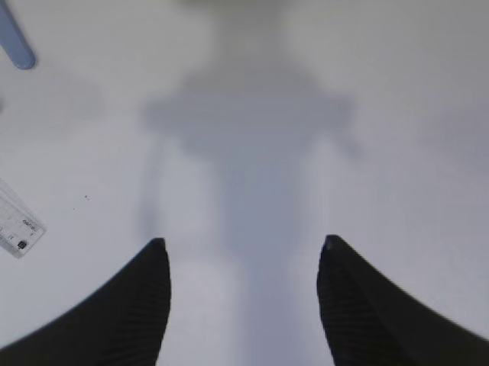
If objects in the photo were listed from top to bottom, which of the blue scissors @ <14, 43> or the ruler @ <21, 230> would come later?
the ruler
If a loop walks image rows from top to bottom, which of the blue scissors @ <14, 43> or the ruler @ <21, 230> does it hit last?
the ruler
